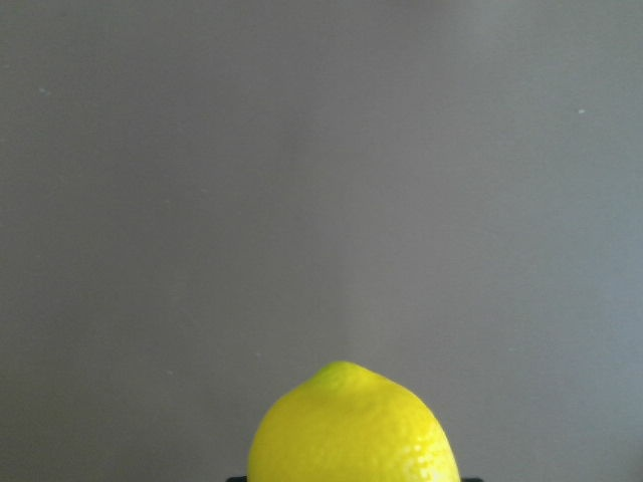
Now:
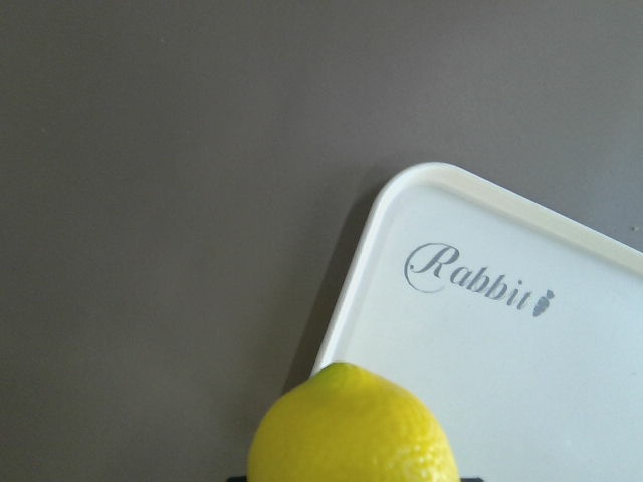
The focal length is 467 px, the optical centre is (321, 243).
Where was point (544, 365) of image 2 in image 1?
out of view
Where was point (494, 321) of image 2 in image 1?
out of view
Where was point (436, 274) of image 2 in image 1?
out of view
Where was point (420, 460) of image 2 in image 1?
moved
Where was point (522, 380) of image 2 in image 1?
out of view
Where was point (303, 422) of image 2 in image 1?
moved
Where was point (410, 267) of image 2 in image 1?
out of view
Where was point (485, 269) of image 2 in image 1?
out of view
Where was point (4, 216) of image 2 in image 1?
out of view
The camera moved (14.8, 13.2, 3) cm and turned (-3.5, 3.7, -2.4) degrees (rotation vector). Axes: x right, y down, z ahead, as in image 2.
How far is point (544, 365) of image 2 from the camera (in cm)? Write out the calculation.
Same point in image 1: out of view, so can't triangulate
Depth by eye ≈ 25.0 cm
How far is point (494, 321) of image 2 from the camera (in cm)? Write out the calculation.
Same point in image 1: out of view, so can't triangulate
Depth by eye ≈ 24.3 cm
